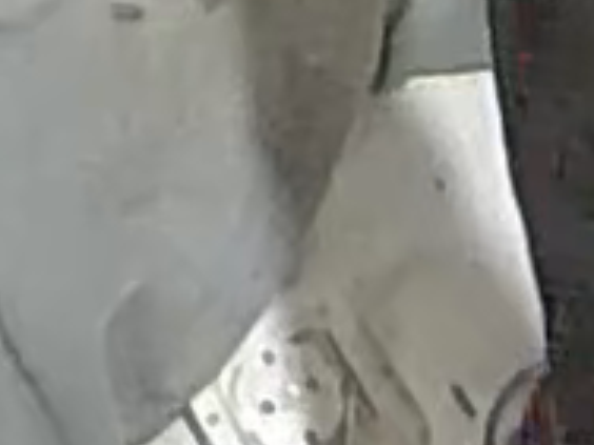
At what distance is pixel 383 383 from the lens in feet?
2.375

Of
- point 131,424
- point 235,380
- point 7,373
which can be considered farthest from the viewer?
point 235,380

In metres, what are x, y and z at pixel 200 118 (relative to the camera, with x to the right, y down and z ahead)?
(-0.032, -0.035, 0.634)

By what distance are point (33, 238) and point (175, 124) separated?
0.071 meters

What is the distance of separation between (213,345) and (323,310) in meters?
0.063

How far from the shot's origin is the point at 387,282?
73.0cm

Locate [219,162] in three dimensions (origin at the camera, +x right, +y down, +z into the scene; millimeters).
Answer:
(-26, -20, 641)

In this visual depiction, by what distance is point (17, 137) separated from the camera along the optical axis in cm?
58.5

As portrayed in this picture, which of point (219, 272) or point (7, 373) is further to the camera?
point (219, 272)

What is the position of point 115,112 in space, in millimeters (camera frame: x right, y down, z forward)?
(-59, -36, 613)

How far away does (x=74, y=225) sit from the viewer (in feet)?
1.963

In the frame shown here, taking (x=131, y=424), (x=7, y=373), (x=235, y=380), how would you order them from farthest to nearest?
(x=235, y=380) → (x=131, y=424) → (x=7, y=373)

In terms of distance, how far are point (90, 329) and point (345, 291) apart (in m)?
0.157

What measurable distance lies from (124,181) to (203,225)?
3.8 cm

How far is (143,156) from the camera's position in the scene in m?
0.618

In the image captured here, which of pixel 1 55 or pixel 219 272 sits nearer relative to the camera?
pixel 1 55

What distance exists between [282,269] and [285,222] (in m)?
0.024

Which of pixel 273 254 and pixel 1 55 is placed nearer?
pixel 1 55

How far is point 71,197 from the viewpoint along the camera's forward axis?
59.8cm

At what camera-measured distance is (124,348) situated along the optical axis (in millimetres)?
621

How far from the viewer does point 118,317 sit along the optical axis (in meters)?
0.612

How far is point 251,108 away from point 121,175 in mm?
60

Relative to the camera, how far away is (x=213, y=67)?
63.7 cm
